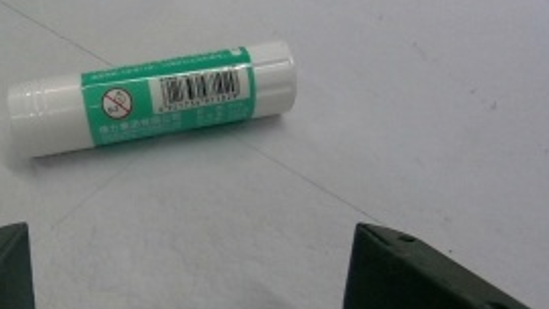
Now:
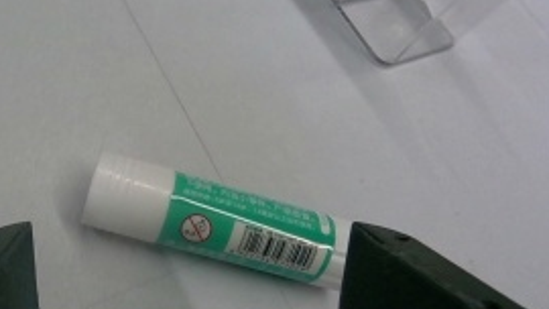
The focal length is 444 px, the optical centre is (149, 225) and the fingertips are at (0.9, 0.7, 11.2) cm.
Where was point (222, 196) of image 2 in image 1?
[128, 68]
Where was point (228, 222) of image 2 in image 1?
[142, 83]
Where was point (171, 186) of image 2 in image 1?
[79, 81]
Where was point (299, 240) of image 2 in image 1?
[215, 70]
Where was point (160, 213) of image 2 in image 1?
[79, 106]
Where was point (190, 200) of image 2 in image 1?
[100, 83]
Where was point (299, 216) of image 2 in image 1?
[207, 53]
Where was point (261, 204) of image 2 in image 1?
[167, 60]
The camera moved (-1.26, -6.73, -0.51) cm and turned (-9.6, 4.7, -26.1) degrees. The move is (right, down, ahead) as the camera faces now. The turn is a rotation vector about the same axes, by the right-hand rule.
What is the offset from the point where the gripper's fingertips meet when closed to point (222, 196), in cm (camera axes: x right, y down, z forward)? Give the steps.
Match in image 1: (128, 68)
Lens distortion: small
Without the rotation = (128, 68) rotated by (9.6, -4.7, 26.1) degrees = (184, -20)
Parallax in y = -20 − 196 = -216 px
Pixels from centre = -20 − 225 = -245 px
Depth = (focal length × move down − pixels from centre × move ahead) ÷ parallax = (444 × (-6.73) − (-245) × (-0.51)) ÷ (-216) = (-2988.12 − 124.95) ÷ (-216) = -3113.07 ÷ (-216) = 14.4 cm
Right of the camera = (x − centre x) × depth ÷ focal length = (222 − 149) × 14.4 ÷ 444 = 2.4 cm
Down from the camera = (y − centre y) × depth ÷ focal length = (196 − 225) × 14.4 ÷ 444 = -0.9 cm
Offset = (right, down, depth) − fingertips = (2.4, -0.9, 14.4) − (0.9, 0.7, 11.2) = (1.5, -1.6, 3.2) cm
Between the fingers? no
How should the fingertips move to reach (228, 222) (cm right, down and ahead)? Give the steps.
Match in image 1: (142, 83)
Lens distortion: small
Without the rotation = (142, 83) rotated by (9.6, -4.7, 26.1) degrees = (190, 2)
Parallax in y = 2 − 222 = -220 px
Pixels from centre = 2 − 225 = -223 px
Depth = (focal length × move down − pixels from centre × move ahead) ÷ parallax = (444 × (-6.73) − (-223) × (-0.51)) ÷ (-220) = (-2988.12 − 113.73) ÷ (-220) = -3101.85 ÷ (-220) = 14.1 cm
Right of the camera = (x − centre x) × depth ÷ focal length = (228 − 149) × 14.1 ÷ 444 = 2.5 cm
Down from the camera = (y − centre y) × depth ÷ focal length = (222 − 225) × 14.1 ÷ 444 = -0.1 cm
Offset = (right, down, depth) − fingertips = (2.5, -0.1, 14.1) − (0.9, 0.7, 11.2) = (1.6, -0.8, 2.9) cm
Between the fingers? no
